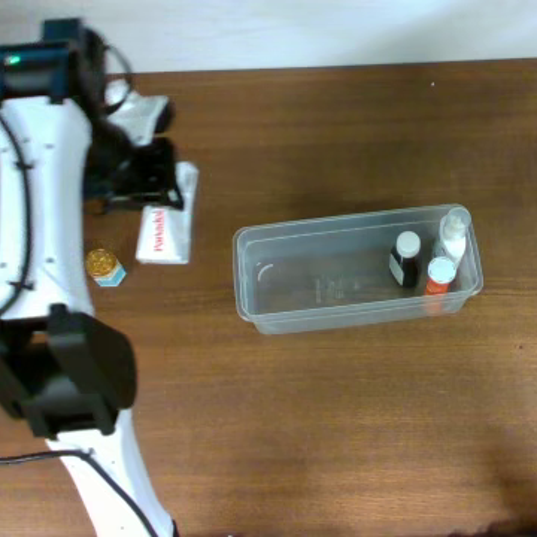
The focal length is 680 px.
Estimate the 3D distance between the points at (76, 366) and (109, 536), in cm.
22.1
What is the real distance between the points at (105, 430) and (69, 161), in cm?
21.9
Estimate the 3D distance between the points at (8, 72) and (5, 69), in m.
0.004
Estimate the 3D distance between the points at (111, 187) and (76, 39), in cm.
14.6
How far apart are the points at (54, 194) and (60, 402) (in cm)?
16.2
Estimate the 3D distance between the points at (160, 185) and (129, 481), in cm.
29.1
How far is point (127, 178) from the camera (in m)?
0.696
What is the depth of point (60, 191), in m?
0.527
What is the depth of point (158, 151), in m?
0.716
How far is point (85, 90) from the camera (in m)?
0.572
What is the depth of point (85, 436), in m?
0.563
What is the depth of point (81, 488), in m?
0.598
